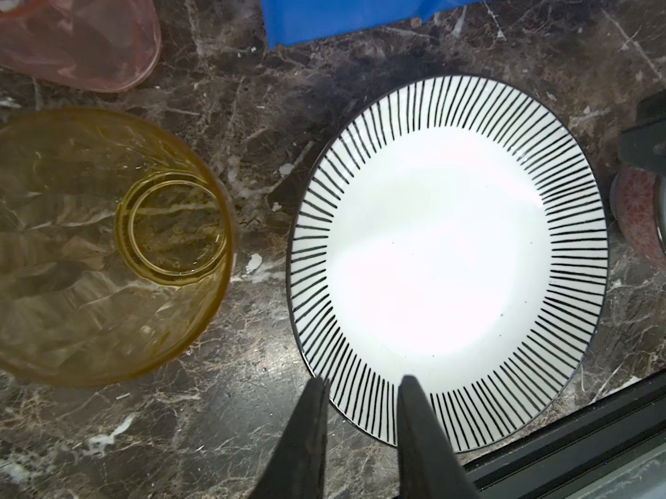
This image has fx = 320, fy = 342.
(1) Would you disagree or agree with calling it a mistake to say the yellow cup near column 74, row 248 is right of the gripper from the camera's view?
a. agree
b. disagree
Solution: a.
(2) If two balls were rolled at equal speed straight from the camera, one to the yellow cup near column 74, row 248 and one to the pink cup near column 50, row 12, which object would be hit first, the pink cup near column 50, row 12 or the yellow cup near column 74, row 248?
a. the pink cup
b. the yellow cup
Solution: a.
